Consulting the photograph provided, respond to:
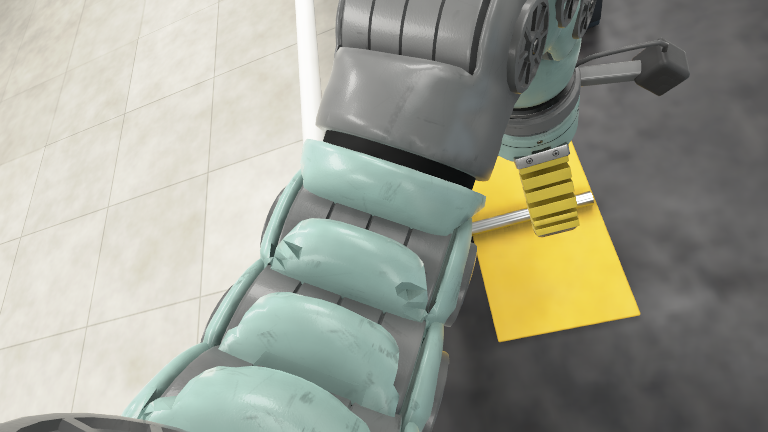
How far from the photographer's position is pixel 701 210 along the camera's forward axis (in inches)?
17.65

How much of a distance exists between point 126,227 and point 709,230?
226.0cm

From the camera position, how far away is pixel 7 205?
8.199 ft

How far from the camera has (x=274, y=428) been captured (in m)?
0.10

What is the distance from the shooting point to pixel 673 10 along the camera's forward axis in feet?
1.80

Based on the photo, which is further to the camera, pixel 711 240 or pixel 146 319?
pixel 146 319

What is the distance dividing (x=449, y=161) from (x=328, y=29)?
2208 millimetres

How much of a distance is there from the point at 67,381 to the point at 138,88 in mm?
1579

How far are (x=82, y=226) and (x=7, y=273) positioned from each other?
1.619 ft

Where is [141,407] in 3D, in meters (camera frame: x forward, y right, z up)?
(0.110, -0.061, -0.048)

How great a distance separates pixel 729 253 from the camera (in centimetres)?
42.5

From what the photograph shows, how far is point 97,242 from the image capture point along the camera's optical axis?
2.11 m

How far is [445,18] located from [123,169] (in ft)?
8.29

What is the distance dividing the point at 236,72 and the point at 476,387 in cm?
220.0

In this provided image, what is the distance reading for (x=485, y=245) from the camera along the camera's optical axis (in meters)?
0.51

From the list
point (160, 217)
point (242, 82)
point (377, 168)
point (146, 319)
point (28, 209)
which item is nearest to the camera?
point (377, 168)

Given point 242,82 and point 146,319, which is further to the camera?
point 242,82

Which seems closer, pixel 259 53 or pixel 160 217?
pixel 160 217

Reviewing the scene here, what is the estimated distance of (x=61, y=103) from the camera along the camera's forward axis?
2740mm

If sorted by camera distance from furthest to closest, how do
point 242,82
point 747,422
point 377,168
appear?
point 242,82, point 747,422, point 377,168

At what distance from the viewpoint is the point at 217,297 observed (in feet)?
5.70

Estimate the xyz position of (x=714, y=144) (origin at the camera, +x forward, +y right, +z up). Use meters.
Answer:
(0.469, 0.354, 0.077)

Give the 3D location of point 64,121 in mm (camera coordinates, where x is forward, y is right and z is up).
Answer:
(2644, -1928, 570)
